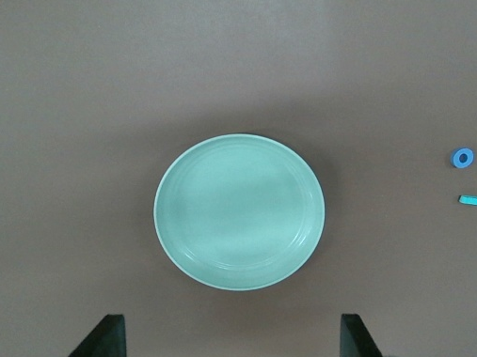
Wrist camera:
Input: Looking through the gripper camera, what's the vertical distance between the gripper's aim line and the green plate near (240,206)? Reply in plain English.
Output: Should be 0.5 inches up.
Input: Along the approach vector, what's the offset from the TCP to the green plate? Reply in plain English.
Output: Something like 11.0 inches.
